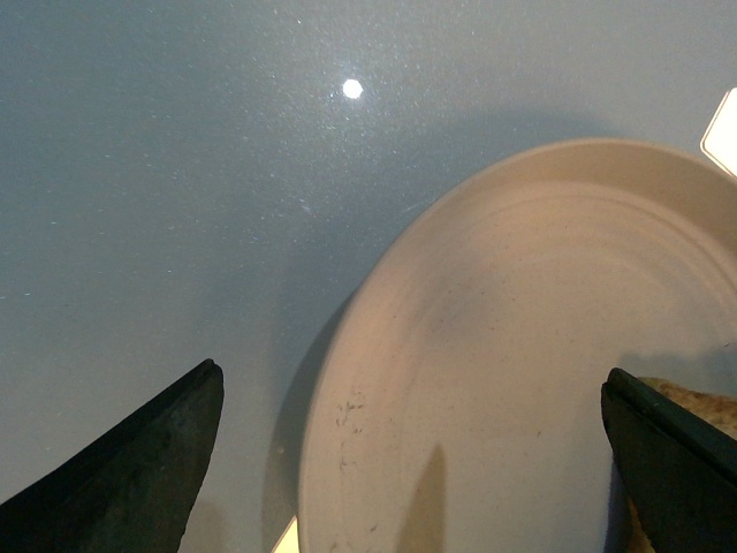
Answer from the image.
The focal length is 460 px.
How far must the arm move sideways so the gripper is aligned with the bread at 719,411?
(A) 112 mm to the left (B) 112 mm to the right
(B) 112 mm to the right
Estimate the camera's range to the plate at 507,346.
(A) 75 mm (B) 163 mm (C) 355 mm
(B) 163 mm
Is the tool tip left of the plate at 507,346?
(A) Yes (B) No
(A) Yes
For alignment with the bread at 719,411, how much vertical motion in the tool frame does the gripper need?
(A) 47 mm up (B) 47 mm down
(B) 47 mm down
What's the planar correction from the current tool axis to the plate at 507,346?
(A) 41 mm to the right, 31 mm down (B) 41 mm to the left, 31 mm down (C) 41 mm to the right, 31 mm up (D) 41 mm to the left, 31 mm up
(A) 41 mm to the right, 31 mm down
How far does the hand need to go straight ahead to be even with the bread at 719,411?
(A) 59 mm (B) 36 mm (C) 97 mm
(B) 36 mm
